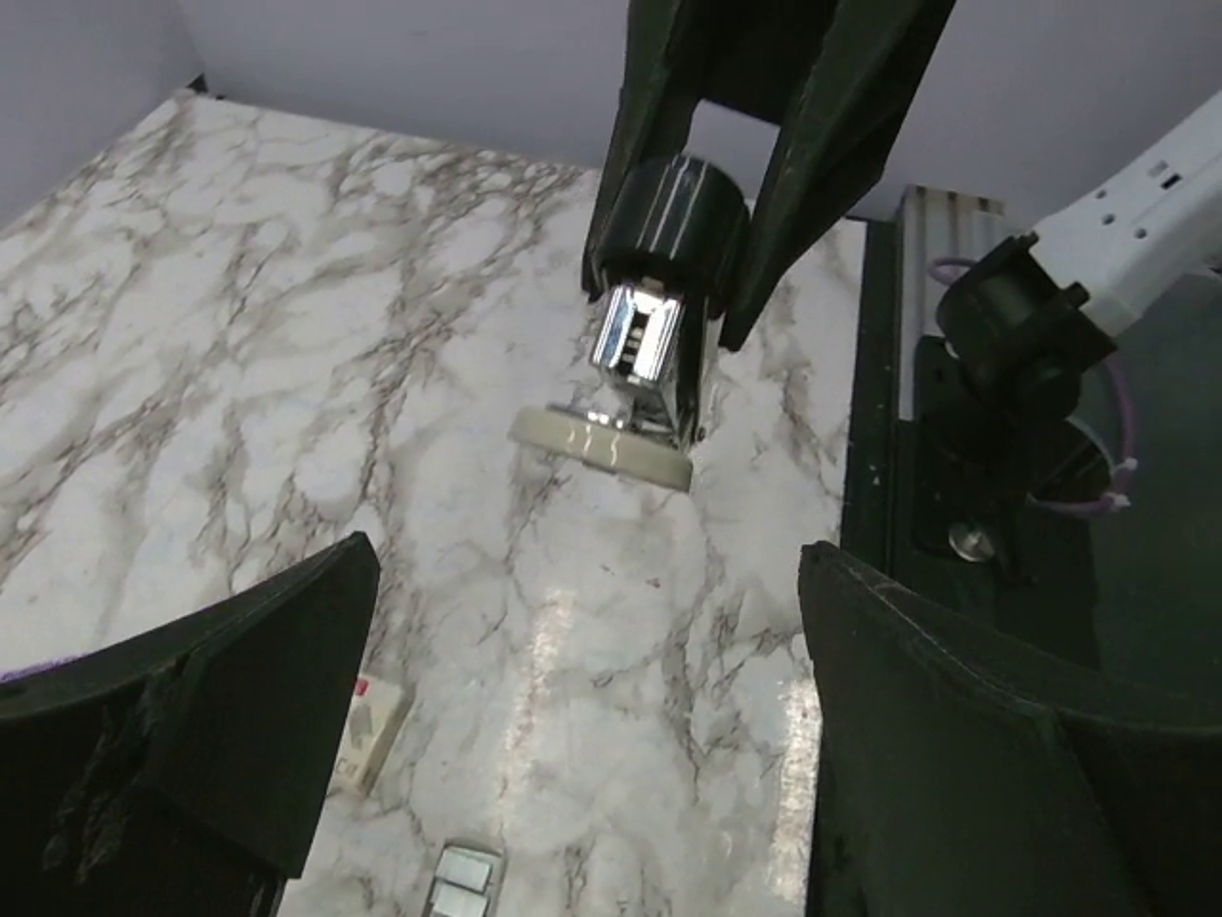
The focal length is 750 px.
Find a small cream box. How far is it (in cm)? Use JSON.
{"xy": [373, 713], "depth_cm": 38.4}
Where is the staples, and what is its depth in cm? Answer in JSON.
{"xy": [463, 877], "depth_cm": 34.5}
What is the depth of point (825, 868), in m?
0.366
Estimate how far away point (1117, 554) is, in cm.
48.0
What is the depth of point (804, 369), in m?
0.571
